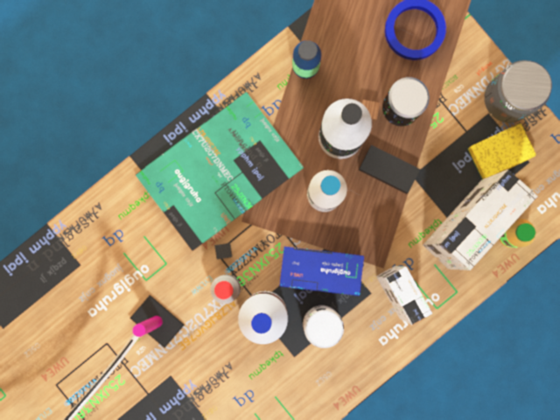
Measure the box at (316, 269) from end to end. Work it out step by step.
Physical size ≈ 13.3 cm
Opposite edges: (281, 266), (361, 275)
Apparent size = √((361 − 281)² + (275 − 266)²) = 81 px
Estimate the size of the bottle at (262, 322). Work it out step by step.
Physical size ≈ 7.9 cm
Opposite edges: (262, 291), (262, 343)
Apparent size = 343 − 291 = 52 px
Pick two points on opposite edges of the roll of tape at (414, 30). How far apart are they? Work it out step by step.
Physical size ≈ 10.3 cm
Opposite edges: (385, 30), (445, 30)
Apparent size = 445 − 385 = 60 px
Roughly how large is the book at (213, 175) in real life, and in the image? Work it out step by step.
Physical size ≈ 23.7 cm
Opposite edges: (163, 213), (275, 129)
Apparent size = √((275 − 163)² + (213 − 129)²) = 140 px
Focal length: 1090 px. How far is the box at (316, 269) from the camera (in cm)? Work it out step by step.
Distance = focal length × physical size / apparent size = 1090 × 13.3 / 81 = 179.0 cm
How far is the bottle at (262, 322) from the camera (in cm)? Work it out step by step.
Distance = focal length × physical size / apparent size = 1090 × 7.9 / 52 = 165.6 cm
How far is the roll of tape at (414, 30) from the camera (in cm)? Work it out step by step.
Distance = focal length × physical size / apparent size = 1090 × 10.3 / 60 = 187.1 cm
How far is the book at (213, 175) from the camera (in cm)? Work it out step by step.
Distance = focal length × physical size / apparent size = 1090 × 23.7 / 140 = 184.5 cm
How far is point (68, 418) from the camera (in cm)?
169.3
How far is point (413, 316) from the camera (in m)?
1.69
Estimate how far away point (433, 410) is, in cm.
250.9
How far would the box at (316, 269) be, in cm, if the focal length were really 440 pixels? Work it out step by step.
Distance = focal length × physical size / apparent size = 440 × 13.3 / 81 = 72.2 cm
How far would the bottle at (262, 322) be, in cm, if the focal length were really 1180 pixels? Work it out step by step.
Distance = focal length × physical size / apparent size = 1180 × 7.9 / 52 = 179.3 cm
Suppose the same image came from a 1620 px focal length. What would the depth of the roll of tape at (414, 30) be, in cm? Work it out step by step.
Distance = focal length × physical size / apparent size = 1620 × 10.3 / 60 = 278.1 cm
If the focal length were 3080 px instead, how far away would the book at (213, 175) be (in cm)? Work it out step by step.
Distance = focal length × physical size / apparent size = 3080 × 23.7 / 140 = 521.4 cm
